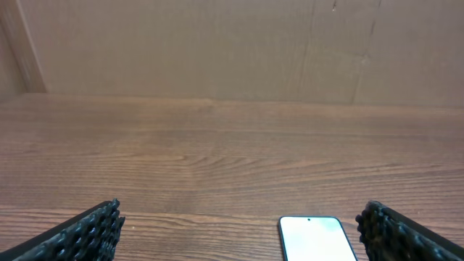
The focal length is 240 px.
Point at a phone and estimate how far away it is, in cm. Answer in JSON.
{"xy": [313, 235], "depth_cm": 27.3}
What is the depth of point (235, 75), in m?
0.600
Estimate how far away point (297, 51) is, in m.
0.570
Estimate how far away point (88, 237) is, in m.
0.072
